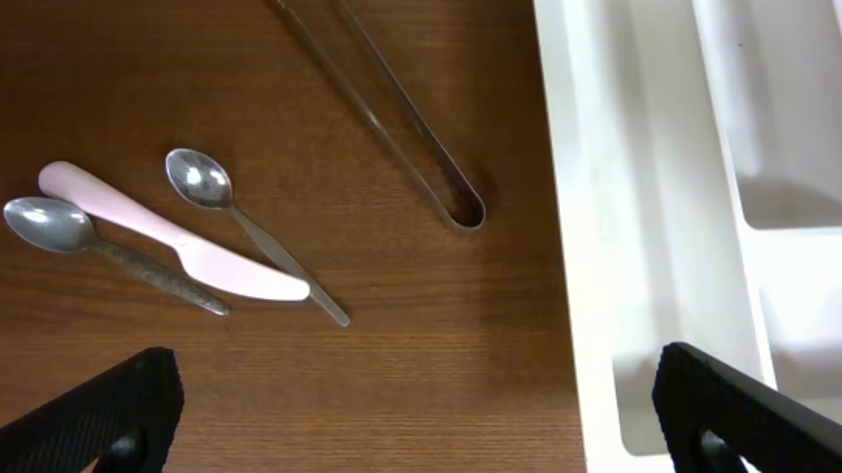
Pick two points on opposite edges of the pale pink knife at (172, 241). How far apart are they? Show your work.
Actual size: about 16.7 cm
Edges: (41, 175), (290, 300)
Size in pixels = sqrt((290 - 41)^2 + (300 - 175)^2) = 279 px
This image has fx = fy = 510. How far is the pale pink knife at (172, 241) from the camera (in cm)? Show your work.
Depth = focal length * actual size / size in pixels = 510 * 16.7 / 279 = 30.5 cm
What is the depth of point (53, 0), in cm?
32.6
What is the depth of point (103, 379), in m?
0.077
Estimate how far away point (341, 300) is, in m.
0.288
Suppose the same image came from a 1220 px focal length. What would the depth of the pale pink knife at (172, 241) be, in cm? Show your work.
Depth = focal length * actual size / size in pixels = 1220 * 16.7 / 279 = 73.0 cm
